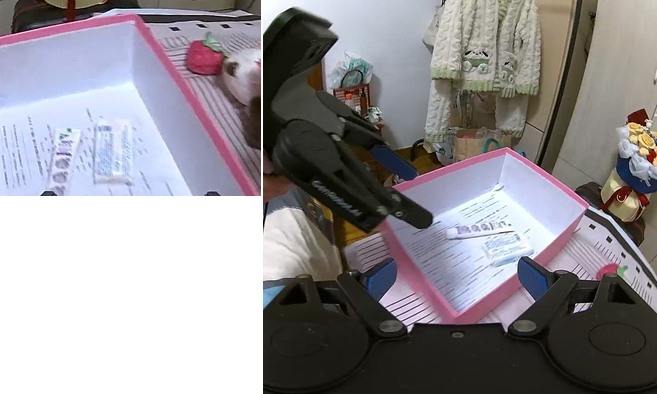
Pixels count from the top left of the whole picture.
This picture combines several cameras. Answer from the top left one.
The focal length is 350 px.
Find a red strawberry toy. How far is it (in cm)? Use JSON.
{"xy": [203, 57], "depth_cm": 47.7}
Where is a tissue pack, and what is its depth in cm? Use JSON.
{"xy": [113, 151], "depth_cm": 36.2}
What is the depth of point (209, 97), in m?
0.462
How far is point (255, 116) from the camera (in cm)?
40.5
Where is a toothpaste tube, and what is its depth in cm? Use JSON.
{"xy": [64, 156], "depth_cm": 37.7}
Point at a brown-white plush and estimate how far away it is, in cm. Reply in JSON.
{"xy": [252, 77], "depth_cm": 40.7}
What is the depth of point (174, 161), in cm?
38.0
